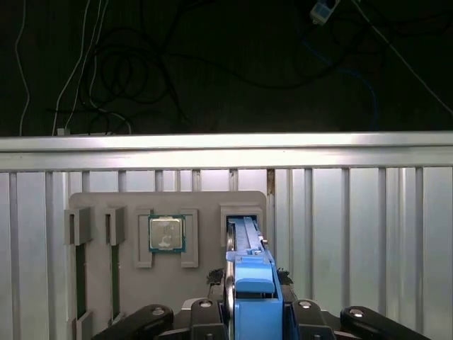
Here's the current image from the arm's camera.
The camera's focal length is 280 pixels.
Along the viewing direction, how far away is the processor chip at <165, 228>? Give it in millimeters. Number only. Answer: 278
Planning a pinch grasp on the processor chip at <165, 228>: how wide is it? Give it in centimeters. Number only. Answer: 3.5
